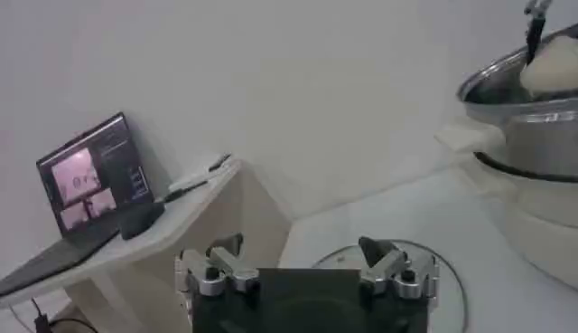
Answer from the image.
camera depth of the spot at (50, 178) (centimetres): 92
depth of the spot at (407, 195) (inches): 25
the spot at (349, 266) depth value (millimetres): 515
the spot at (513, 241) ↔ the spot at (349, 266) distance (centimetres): 24
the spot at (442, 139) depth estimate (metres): 0.33
